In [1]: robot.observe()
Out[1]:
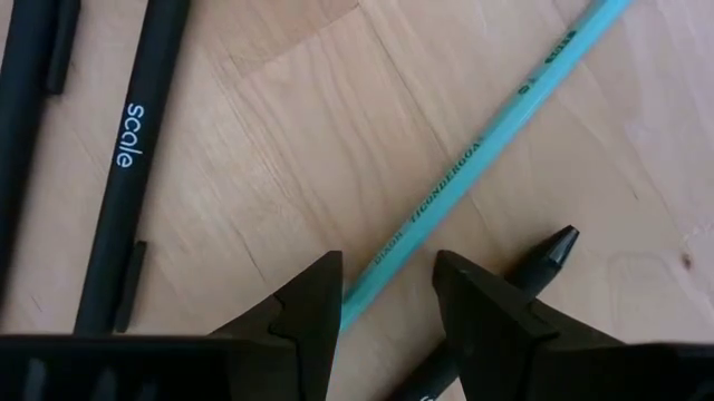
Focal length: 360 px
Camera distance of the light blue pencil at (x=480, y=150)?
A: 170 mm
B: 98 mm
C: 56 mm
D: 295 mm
B
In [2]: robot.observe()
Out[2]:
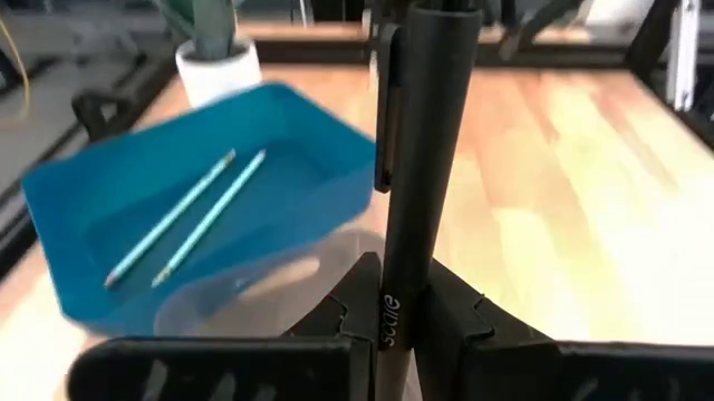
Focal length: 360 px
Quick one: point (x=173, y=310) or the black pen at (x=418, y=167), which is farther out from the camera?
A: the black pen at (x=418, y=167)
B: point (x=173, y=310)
B
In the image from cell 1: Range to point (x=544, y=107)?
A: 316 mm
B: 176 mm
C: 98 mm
C
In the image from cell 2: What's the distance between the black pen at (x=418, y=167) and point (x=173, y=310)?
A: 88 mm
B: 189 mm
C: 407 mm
B
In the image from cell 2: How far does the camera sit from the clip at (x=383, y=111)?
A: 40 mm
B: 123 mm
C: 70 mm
C
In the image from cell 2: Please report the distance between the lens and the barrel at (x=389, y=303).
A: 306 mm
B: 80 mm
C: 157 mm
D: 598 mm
B
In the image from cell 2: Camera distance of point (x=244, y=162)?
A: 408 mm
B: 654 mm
A
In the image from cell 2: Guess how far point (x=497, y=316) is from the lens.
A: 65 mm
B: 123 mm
A
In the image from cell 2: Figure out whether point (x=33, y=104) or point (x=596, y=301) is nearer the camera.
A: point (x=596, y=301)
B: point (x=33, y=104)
A
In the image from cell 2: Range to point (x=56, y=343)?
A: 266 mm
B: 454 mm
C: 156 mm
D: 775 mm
A
